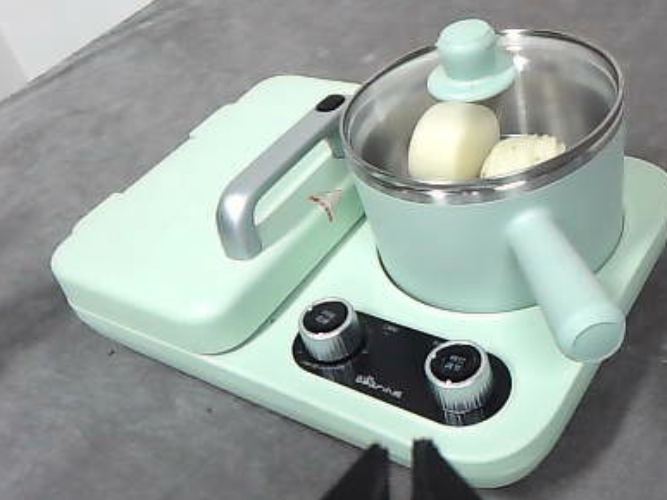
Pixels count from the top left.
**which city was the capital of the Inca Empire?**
Cusco

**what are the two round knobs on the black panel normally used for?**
They are turned to adjust the appliance's settings.

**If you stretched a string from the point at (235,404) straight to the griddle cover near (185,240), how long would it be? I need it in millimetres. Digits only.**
110

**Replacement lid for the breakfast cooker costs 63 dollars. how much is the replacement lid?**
63 dollars

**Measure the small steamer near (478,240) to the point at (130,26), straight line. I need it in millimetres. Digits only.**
821

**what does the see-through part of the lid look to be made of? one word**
glass

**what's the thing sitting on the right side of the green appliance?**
a pot with a lid

